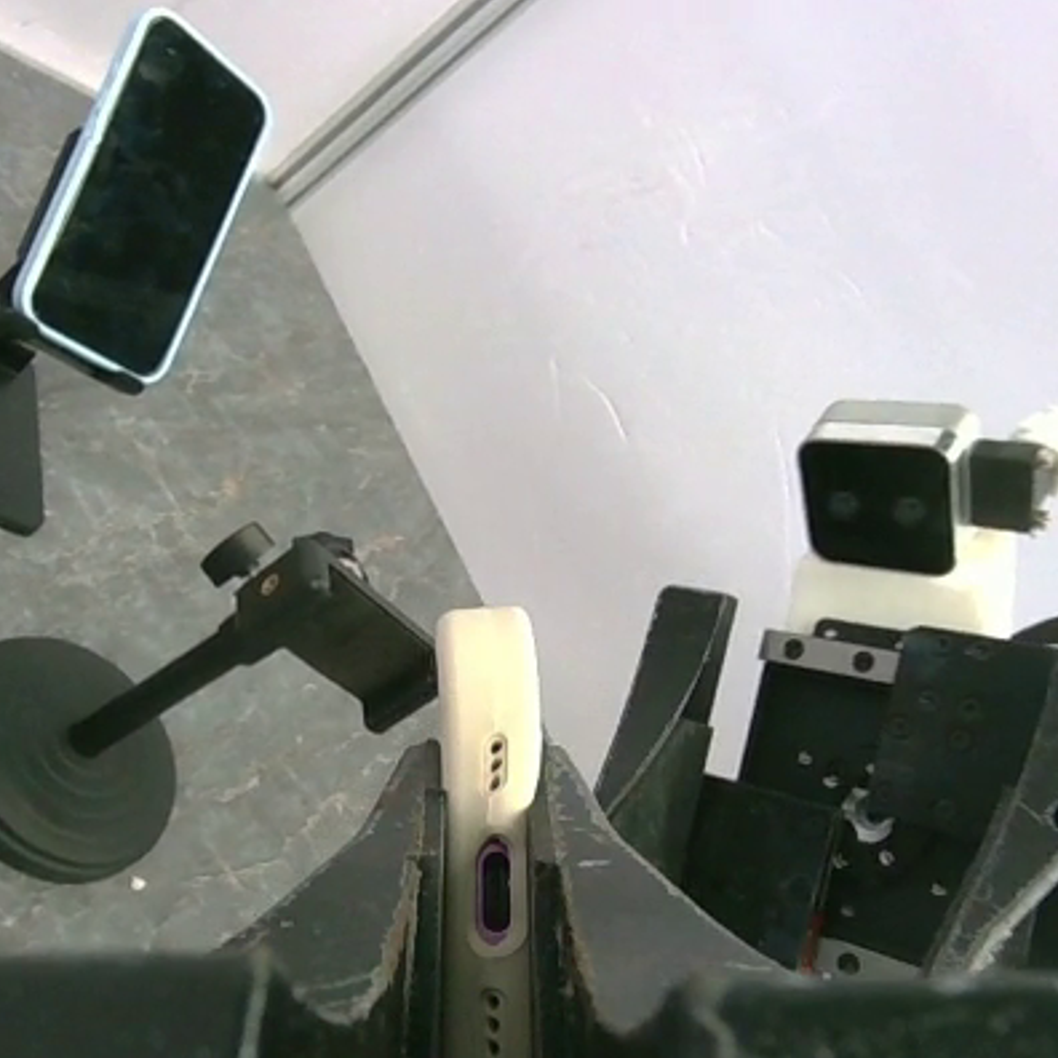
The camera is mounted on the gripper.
Q1. Does the phone located at x=132, y=225 fit in 0.03 m of space side to side? Write 1 for yes and 0 for no.
A1. 0

Q2. How long would the phone located at x=132, y=225 be if I held it up to a ruler? Use a full sentence.
A2. In the real world, the longest dimension of the phone located at x=132, y=225 is about 0.152 m.

Q3. From this vantage point, how far off is the phone located at x=132, y=225? Answer in a sentence.
A3. The distance between the camera and the phone located at x=132, y=225 comes out to 0.461 m.

